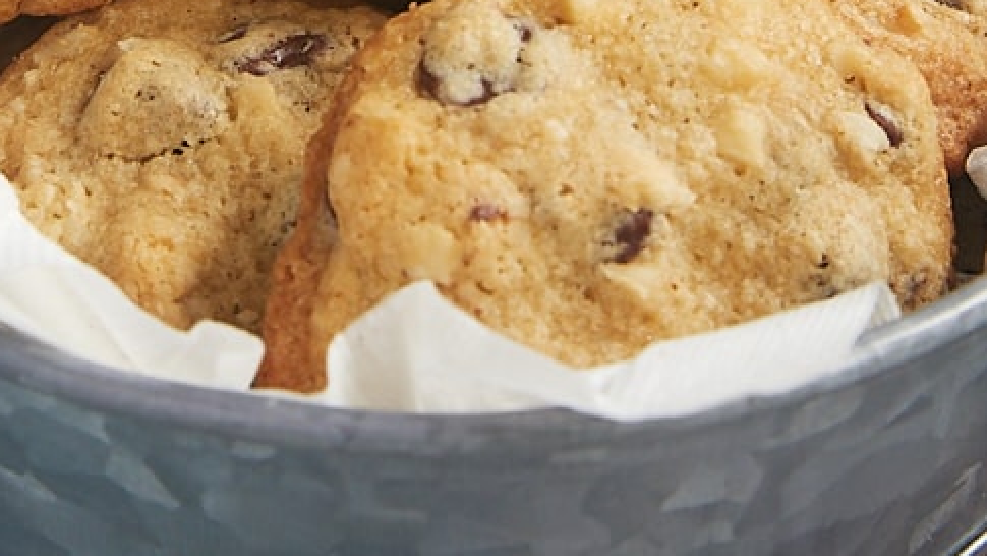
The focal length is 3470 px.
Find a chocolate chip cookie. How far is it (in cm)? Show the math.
Pixel: (613, 161)
Opposite edges: (302, 204), (931, 125)
Size in pixels = sqrt((931 - 302)^2 + (204 - 125)^2) = 634 px
Physical size: about 6.7 cm
Distance = focal length * physical size / size in pixels = 3470 * 6.7 / 634 = 36.7 cm
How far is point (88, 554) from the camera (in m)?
0.387
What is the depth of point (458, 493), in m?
0.356
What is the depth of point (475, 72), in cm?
36.9
